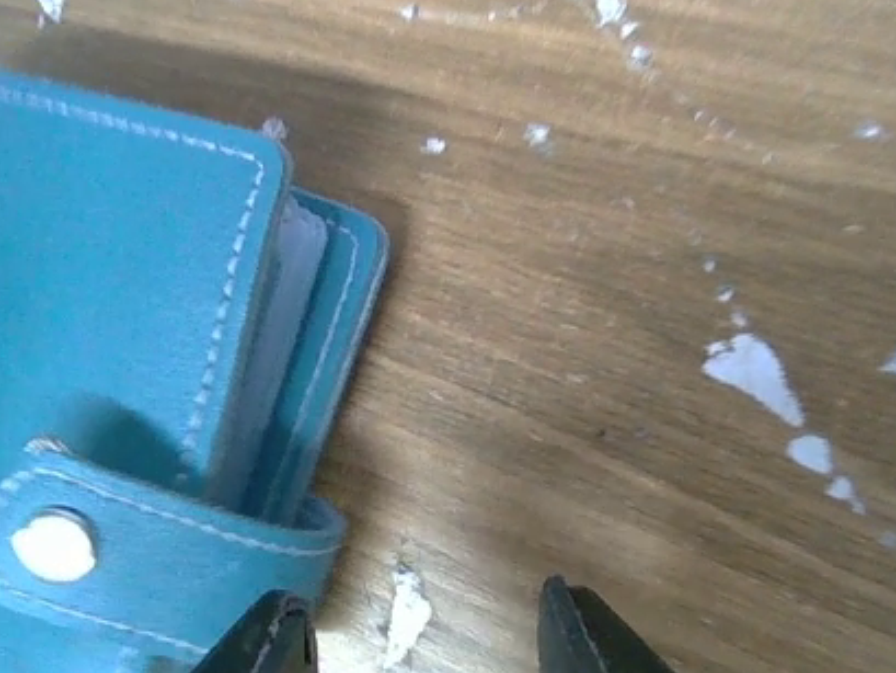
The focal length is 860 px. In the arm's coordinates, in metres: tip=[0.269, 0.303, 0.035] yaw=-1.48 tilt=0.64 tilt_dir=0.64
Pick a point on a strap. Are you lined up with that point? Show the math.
Strap: at (97, 549)
Going straight down, the gripper lands at: (494, 591)
Gap right in the image ≈ -0.041 m
Gap up in the image ≈ 0.009 m
Image right, in the arm's axes = (cos(yaw), sin(yaw)) = (cos(-1.48), sin(-1.48)) = (0.091, -0.996)
Image up, in the arm's axes = (-sin(yaw), cos(yaw)) = (0.996, 0.091)
Move = gap right * image right + gap up * image up = -0.041 * (0.091, -0.996) + 0.009 * (0.996, 0.091) = (0.005, 0.042) m
Target = tip + move = (0.269, 0.303) + (0.005, 0.042) = (0.274, 0.345) m
Length of the move = sqrt(0.005^2 + 0.042^2) = 0.042 m
Lined up (within 0.02 m)? 0.042 >= 0.02, so no
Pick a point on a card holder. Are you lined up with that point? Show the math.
Card holder: at (145, 312)
Going straight down, the gripper lands at: (494, 591)
Gap right in the image ≈ -0.040 m
Gap up in the image ≈ 0.039 m
Image right, in the arm's axes = (cos(yaw), sin(yaw)) = (cos(-1.48), sin(-1.48)) = (0.091, -0.996)
Image up, in the arm's axes = (-sin(yaw), cos(yaw)) = (0.996, 0.091)
Move = gap right * image right + gap up * image up = -0.040 * (0.091, -0.996) + 0.039 * (0.996, 0.091) = (0.035, 0.043) m
Target = tip + move = (0.269, 0.303) + (0.035, 0.043) = (0.304, 0.346) m
Length of the move = sqrt(0.035^2 + 0.043^2) = 0.055 m
Lined up (within 0.02 m)? 0.055 >= 0.02, so no
